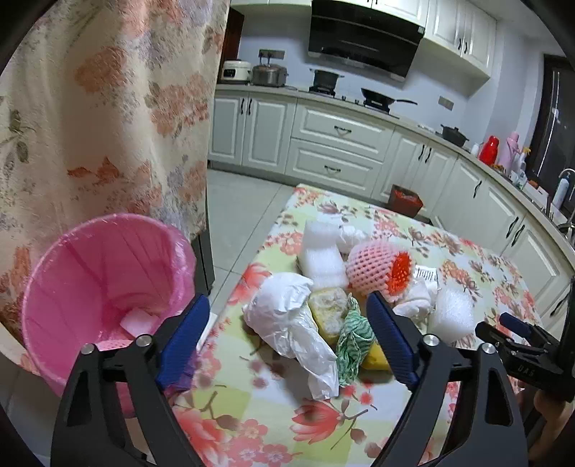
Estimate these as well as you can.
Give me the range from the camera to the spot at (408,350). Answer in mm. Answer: Roughly 66 mm from the viewpoint.
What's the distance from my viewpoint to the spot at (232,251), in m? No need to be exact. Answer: That's 1.18 m.
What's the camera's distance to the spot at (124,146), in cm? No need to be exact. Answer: Estimated at 24 cm.
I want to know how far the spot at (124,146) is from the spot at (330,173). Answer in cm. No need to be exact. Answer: 160 cm
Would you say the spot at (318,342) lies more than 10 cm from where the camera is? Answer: Yes
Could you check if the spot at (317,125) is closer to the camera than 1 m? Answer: No
